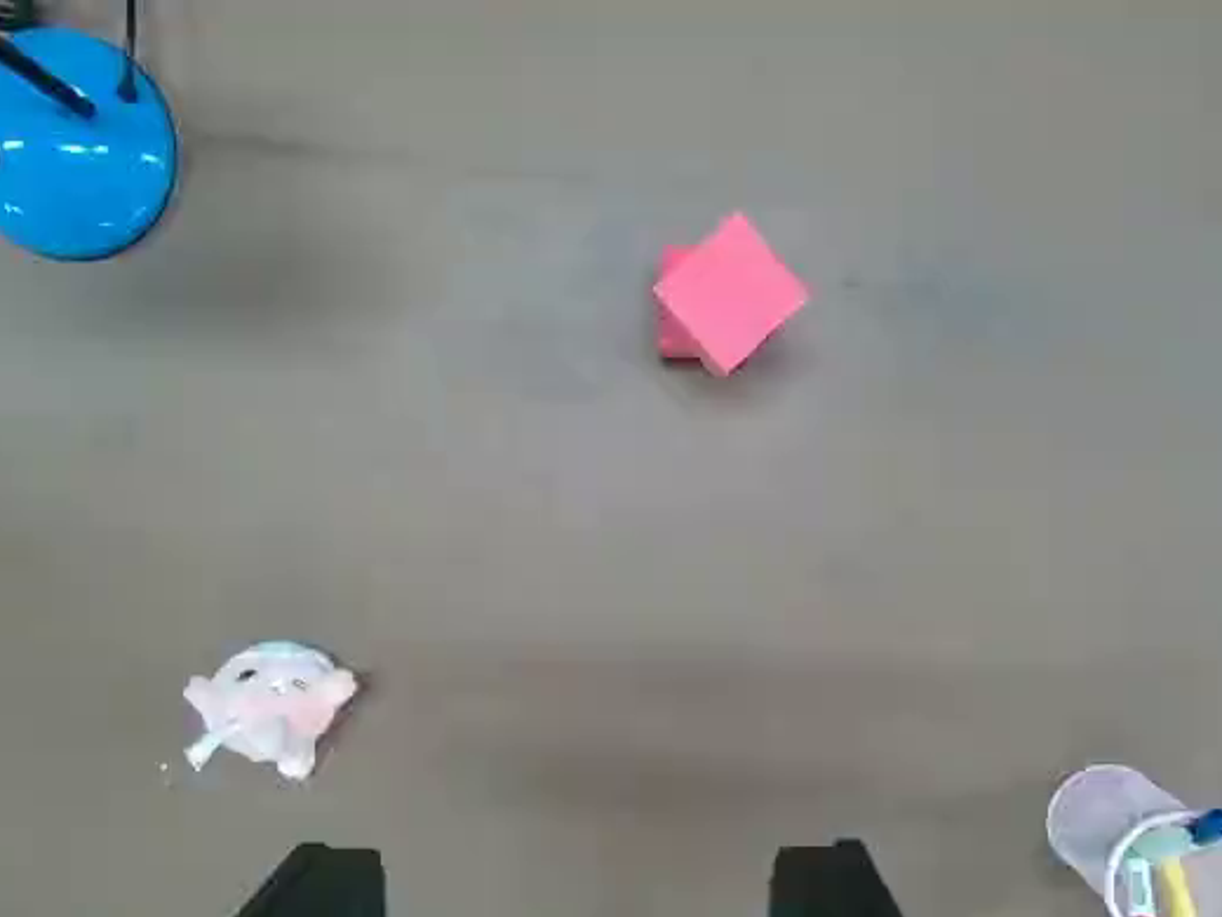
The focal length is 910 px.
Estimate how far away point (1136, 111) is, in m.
0.579
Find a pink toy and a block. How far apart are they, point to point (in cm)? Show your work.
Pink toy: pixel (269, 706), depth ~ 56.0 cm
Block: pixel (727, 295), depth ~ 48.1 cm
Gap in the image plane ~ 35.8 cm
Depth gap = 56.0 - 48.1 = 7.9 cm
Straight-line distance = sqrt(gap in the image plane**2 + depth gap**2) = sqrt(35.8**2 + 7.9**2) = 36.7 cm
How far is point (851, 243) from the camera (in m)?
0.592
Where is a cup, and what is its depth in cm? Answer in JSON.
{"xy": [1152, 861], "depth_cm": 53.7}
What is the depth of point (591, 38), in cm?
57.5
